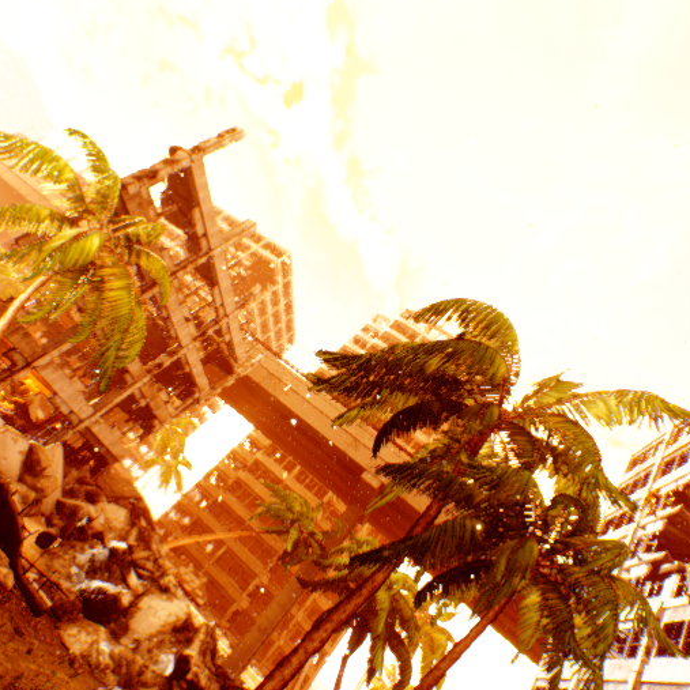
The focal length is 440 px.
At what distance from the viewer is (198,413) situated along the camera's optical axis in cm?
7632

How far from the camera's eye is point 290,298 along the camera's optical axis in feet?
261

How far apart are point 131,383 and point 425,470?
19.7 metres

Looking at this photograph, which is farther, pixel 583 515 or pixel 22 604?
pixel 22 604

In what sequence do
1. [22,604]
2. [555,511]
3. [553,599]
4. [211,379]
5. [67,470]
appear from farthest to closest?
[211,379]
[67,470]
[22,604]
[555,511]
[553,599]

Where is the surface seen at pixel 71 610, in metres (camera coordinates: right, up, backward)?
(-7.43, -7.21, -11.75)

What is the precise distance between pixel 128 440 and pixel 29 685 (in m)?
62.9

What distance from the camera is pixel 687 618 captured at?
1708 cm

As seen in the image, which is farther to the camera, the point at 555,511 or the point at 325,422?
the point at 325,422

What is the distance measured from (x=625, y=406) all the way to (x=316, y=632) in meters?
7.97

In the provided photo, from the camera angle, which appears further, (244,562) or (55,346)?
(244,562)

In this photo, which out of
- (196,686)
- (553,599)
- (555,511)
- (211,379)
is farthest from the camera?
(211,379)

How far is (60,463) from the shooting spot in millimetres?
19448

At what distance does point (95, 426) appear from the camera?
22262mm

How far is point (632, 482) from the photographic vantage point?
30.9 metres

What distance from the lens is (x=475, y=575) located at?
7862 mm

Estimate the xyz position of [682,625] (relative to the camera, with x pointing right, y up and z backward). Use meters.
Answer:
(14.46, -12.03, -18.43)

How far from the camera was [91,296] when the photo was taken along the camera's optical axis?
12397 millimetres

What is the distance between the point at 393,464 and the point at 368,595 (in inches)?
127

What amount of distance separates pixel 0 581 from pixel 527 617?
1141 centimetres

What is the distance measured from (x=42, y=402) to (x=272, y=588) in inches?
1558

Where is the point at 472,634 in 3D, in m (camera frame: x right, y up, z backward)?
(2.11, -4.78, -7.10)

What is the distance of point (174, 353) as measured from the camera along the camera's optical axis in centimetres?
2418
